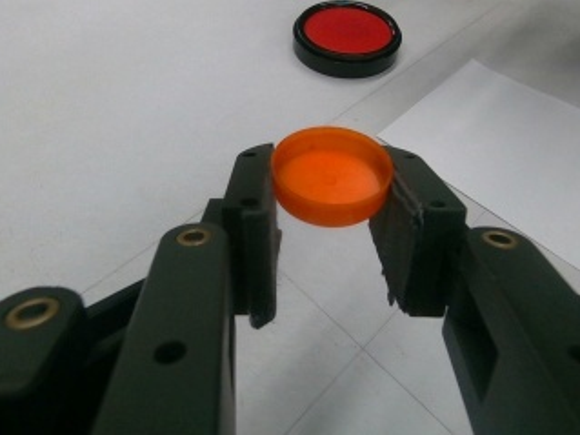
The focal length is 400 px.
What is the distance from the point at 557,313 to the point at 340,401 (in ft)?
0.32

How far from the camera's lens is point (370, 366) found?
0.14 m

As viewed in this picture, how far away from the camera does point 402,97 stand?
0.764ft

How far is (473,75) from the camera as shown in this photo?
0.25 m

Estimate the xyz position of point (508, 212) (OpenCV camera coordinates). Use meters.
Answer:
(0.105, -0.003, 0.186)

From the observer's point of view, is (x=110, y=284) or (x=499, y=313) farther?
(x=110, y=284)

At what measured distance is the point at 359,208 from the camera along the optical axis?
0.09 meters

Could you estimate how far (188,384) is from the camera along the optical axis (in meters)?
0.05

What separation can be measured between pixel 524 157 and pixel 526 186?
0.069ft

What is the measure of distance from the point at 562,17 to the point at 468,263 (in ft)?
1.04

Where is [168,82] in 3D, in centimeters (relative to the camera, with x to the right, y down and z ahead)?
(-7.2, -8.0, 23.5)

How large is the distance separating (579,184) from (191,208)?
0.19 m

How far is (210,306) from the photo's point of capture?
0.06 meters

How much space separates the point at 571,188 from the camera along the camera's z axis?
19.5cm

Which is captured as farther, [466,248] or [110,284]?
[110,284]

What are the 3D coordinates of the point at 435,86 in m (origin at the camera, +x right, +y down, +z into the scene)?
(0.089, -0.080, 0.239)

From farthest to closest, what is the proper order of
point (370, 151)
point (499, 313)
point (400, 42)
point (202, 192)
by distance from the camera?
point (400, 42), point (202, 192), point (370, 151), point (499, 313)

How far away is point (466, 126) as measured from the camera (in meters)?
0.22

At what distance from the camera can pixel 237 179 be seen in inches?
3.73

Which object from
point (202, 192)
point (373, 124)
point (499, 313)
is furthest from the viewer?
point (373, 124)

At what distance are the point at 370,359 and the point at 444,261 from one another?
0.07 metres

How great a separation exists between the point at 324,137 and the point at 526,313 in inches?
2.72

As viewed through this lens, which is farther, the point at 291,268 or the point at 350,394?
the point at 291,268
